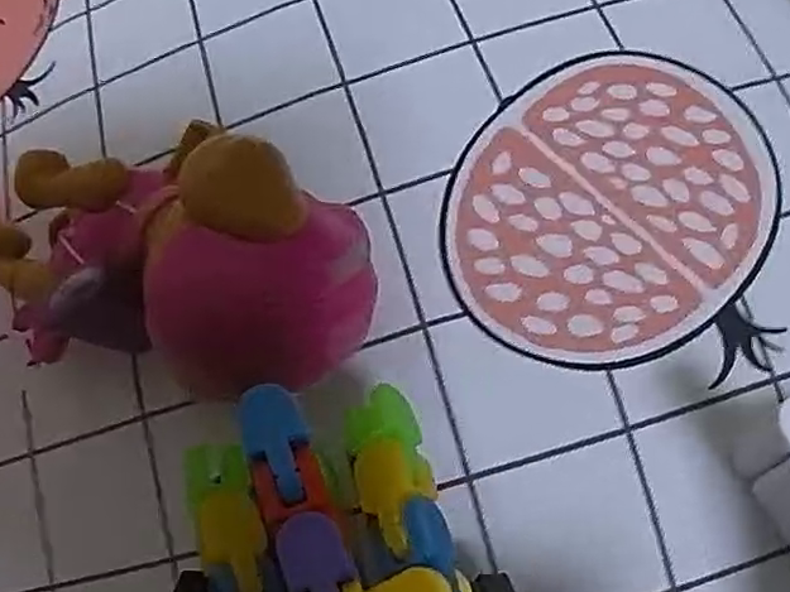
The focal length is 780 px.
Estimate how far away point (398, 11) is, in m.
0.159
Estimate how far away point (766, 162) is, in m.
0.130
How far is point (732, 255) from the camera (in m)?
0.129
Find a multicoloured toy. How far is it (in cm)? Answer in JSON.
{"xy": [331, 567], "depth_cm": 10.3}
